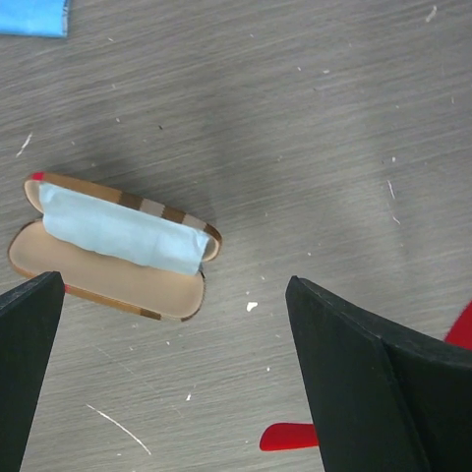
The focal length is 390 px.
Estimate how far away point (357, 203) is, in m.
0.323
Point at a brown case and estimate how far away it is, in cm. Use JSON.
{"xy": [151, 292], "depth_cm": 31.0}
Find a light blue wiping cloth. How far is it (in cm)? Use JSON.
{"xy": [101, 226], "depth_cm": 31.3}
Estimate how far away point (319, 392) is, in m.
0.116
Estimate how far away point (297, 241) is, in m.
0.331
